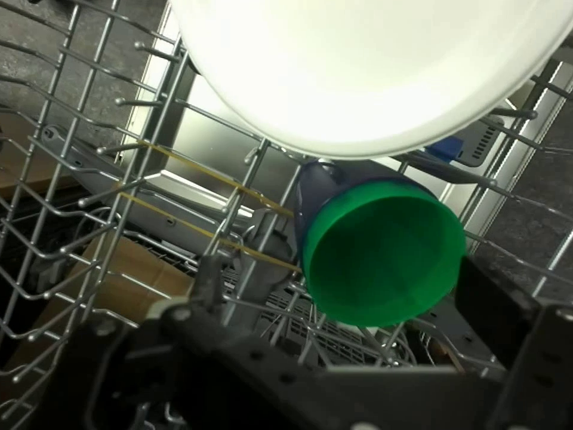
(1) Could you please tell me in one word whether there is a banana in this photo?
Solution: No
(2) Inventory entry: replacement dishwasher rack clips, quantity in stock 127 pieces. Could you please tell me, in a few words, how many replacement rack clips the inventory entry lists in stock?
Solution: 127 pieces
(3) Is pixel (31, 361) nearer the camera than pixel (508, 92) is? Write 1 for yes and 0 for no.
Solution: 0
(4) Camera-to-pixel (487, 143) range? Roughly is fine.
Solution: About 60 centimeters
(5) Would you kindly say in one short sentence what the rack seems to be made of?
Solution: The rack seems to be made of metal wire.
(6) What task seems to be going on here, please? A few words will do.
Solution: Loading or unloading a dishwasher
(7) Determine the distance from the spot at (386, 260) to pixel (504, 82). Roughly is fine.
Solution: About 11 centimeters
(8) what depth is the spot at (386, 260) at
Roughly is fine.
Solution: About 24 centimeters
